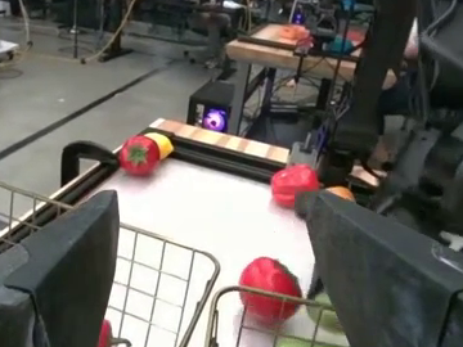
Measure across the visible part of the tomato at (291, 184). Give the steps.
True size: about 8.0 cm
Opposite edges: (273, 198), (312, 169)
Size in the image = sqrt((312 - 273)^2 + (198 - 169)^2) = 49 px
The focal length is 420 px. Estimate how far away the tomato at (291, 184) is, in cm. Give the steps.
Distance from the camera = focal length * true size / size in the image = 420 * 8.0 / 49 = 68.6 cm
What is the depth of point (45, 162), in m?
2.580
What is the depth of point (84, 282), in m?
0.077
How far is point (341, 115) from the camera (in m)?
0.664
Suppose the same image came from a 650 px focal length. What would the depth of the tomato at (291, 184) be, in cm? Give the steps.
Distance from the camera = focal length * true size / size in the image = 650 * 8.0 / 49 = 106.1 cm
